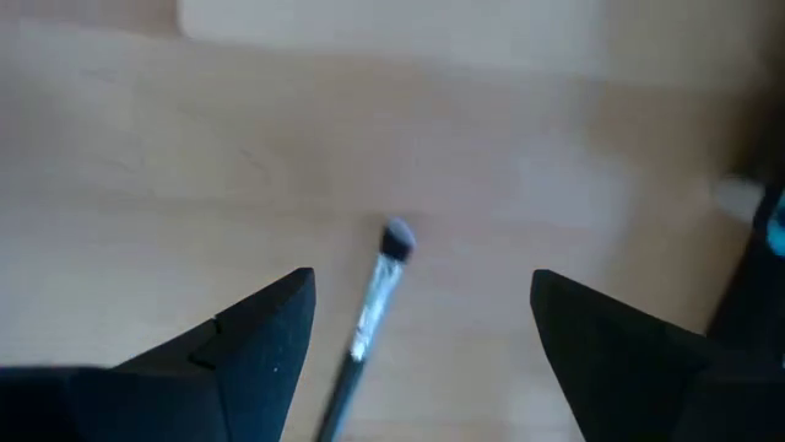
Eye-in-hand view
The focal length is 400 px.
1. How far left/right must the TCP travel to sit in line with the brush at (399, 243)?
0.008 m to the left or so.
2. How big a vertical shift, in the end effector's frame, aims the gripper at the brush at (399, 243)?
Moving 0.001 m up aligns it.
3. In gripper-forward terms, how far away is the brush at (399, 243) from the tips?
0.025 m more.
